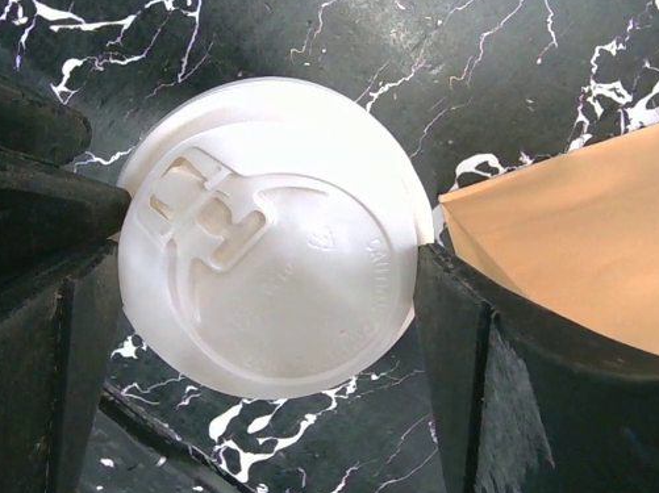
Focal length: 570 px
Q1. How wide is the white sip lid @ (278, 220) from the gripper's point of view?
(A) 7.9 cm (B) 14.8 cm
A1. (A) 7.9 cm

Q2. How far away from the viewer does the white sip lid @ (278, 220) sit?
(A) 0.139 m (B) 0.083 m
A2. (A) 0.139 m

